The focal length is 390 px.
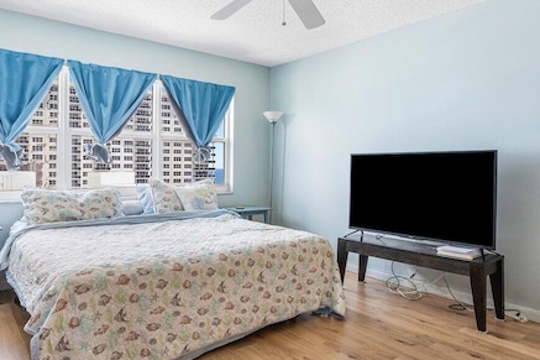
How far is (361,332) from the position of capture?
8.99 ft

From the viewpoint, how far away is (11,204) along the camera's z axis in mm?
3519

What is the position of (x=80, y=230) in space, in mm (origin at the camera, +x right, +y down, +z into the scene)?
(-1476, 395, 3029)

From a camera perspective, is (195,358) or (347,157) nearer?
(195,358)

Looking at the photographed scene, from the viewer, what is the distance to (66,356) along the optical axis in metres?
1.80

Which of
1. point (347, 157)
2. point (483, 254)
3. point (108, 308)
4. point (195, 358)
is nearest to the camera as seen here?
point (108, 308)

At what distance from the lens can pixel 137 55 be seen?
13.8 feet

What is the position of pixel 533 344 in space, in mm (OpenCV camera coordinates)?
(1717, 1074, 2587)

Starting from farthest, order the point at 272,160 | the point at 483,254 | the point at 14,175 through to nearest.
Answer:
1. the point at 272,160
2. the point at 14,175
3. the point at 483,254

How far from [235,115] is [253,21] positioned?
5.26ft

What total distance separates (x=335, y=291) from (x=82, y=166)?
279 cm

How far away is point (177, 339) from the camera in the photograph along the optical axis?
2.19 meters

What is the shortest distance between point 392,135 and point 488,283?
1.58m

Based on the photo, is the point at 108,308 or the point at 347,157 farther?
the point at 347,157

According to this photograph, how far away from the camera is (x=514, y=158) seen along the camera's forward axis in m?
3.10

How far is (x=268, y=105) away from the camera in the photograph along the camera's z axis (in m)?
5.39

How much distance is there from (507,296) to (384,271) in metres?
1.10

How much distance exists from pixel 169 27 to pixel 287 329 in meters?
2.97

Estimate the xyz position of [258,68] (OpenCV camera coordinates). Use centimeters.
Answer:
(-15, -149, 527)

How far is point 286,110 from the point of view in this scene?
5134mm

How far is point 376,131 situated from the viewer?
407cm

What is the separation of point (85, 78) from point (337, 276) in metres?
3.03
